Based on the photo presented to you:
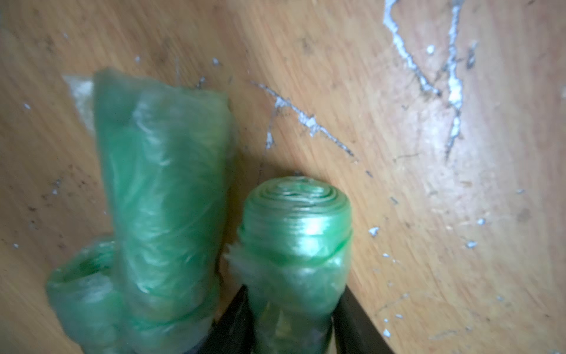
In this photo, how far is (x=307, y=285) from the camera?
6.3 centimetres

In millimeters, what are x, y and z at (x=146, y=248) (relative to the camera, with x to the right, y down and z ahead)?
(-46, 21, 64)

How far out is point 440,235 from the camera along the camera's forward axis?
8.3 cm

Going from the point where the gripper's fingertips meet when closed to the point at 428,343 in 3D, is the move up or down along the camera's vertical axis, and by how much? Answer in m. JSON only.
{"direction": "down", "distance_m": 0.027}

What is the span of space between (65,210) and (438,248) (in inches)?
7.52

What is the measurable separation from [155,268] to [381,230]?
0.087 metres

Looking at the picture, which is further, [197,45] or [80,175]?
[80,175]

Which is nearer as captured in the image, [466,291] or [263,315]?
[263,315]

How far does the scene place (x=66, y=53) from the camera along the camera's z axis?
0.273 ft

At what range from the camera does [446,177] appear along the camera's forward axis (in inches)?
2.97

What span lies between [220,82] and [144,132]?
1.34 inches

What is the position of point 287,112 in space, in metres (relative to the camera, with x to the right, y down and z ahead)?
(-0.001, -0.024, 0.077)

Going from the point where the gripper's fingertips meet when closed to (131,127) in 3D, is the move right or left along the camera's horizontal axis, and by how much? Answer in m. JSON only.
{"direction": "left", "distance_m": 0.045}

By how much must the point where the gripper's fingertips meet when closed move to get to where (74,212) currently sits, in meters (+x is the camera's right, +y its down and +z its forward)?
(-0.120, -0.033, 0.015)

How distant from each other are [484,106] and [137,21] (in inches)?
5.03

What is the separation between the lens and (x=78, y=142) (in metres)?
0.095

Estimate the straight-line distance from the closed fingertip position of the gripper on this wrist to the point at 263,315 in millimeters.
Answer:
30

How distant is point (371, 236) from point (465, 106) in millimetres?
56

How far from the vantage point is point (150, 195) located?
0.061m

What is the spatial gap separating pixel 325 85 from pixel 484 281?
0.338ft

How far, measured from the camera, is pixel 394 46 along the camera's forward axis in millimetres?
66

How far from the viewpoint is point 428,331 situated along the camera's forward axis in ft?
0.321

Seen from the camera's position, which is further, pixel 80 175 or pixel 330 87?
pixel 80 175

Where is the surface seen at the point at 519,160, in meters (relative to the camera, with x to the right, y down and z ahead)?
(0.081, -0.006, 0.070)

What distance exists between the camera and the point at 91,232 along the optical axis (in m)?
0.113
